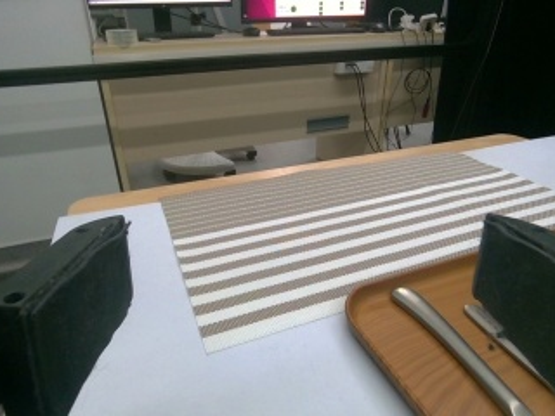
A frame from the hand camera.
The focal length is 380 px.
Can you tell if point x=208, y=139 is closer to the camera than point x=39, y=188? Nope
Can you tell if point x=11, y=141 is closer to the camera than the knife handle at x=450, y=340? Nope
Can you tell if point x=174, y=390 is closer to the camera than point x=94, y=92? Yep
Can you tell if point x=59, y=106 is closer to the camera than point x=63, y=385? Nope
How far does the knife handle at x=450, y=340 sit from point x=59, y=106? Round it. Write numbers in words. One hundred thirty-five centimetres
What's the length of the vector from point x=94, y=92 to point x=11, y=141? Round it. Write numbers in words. Thirty-one centimetres
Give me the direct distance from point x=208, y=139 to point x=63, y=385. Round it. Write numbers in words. One hundred fifty centimetres
